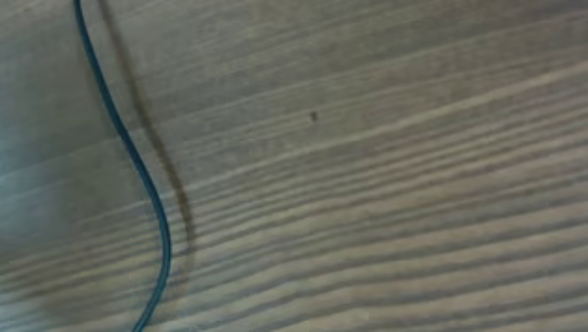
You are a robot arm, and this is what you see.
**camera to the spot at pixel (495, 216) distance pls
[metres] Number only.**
0.257

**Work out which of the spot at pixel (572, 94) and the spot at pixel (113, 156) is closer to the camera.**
spot at pixel (572, 94)

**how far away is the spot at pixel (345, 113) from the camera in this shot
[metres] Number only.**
0.276

